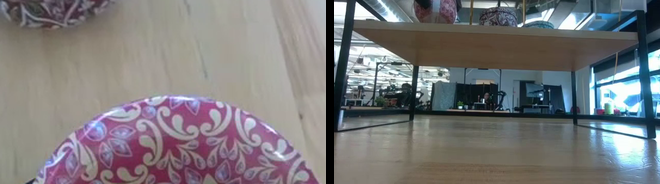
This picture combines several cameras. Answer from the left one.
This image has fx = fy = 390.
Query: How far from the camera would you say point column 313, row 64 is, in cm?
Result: That's 31.6 cm.
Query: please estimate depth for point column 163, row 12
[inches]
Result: It's roughly 5.7 in from the lens.
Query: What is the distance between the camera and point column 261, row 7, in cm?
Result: 32.3 cm.
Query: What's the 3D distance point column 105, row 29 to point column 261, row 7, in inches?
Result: 8.3 in or so.
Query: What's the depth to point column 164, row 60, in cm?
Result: Maybe 14.2 cm.
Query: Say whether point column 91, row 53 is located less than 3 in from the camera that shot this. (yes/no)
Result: no
